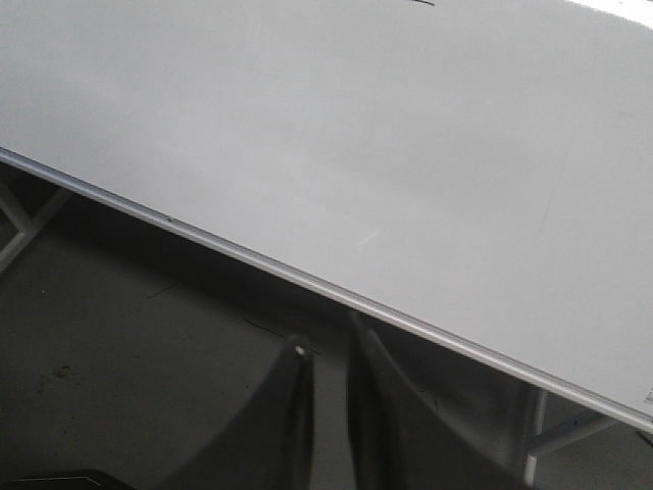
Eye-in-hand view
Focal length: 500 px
Input: Please estimate how far the whiteboard at (356, 132) lies from the surface at (151, 349). Roughly is fine.
Output: ~91 centimeters
Input: What's the camera depth reading for the whiteboard at (356, 132)? Roughly is fine.
Output: ~45 centimeters
Input: camera to the surface at (36, 69) distance pls
Roughly is fine.
Output: ~53 centimeters
Input: What's the distance to the surface at (77, 387) from the camera position? Roughly is fine.
Output: ~111 centimeters
Input: what is distance of the surface at (96, 457) to the camera
Roughly is fine.
Output: ~103 centimeters
Input: depth of the surface at (396, 254)
Roughly is fine.
Output: ~48 centimeters
Input: Which lies at the greater depth: the surface at (151, 349) or the surface at (651, 349)?
Output: the surface at (151, 349)
